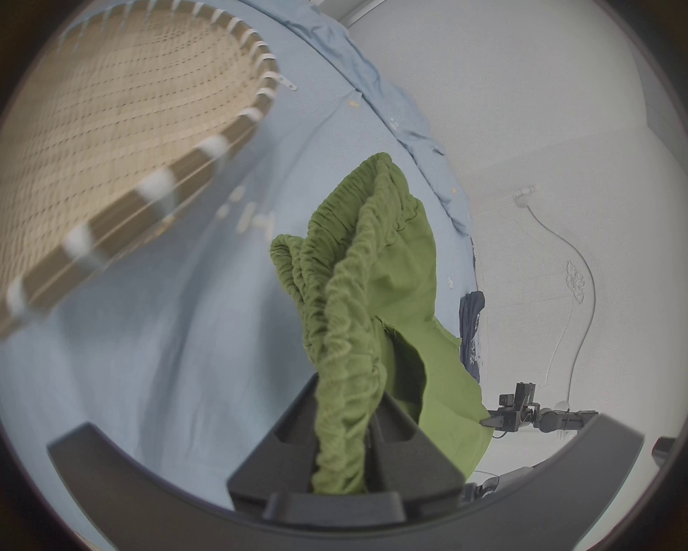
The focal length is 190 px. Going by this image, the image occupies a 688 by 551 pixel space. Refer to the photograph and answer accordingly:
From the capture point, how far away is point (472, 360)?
607 mm

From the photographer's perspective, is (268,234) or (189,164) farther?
(268,234)

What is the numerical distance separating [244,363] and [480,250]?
4.276 ft

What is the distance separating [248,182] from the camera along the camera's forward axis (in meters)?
0.13

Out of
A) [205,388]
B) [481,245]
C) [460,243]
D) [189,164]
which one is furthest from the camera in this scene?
[481,245]

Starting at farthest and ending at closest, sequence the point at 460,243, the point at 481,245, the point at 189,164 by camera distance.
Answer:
the point at 481,245
the point at 460,243
the point at 189,164

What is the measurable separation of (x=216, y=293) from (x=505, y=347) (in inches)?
43.19

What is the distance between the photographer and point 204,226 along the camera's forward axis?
10.6cm

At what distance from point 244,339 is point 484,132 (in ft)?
6.24

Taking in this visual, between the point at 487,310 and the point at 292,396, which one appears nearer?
the point at 292,396

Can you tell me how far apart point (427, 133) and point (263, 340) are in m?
0.79

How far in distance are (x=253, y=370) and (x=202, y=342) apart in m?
0.04

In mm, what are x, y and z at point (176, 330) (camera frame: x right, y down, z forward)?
(-100, 32, 85)

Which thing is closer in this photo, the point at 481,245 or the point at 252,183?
the point at 252,183

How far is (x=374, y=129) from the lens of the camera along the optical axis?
14.05 inches

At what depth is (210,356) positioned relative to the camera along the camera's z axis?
9.7 centimetres

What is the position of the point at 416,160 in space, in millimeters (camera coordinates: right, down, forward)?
(235, -370, 514)

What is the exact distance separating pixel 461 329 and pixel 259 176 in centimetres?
64.9

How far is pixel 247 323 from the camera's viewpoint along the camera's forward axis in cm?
11.8

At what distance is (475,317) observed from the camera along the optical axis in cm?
60.0

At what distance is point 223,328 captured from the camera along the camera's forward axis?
107 millimetres

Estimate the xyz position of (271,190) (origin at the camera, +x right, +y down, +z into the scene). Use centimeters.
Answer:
(-6.4, -7.5, 14.9)

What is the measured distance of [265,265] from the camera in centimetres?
13.6
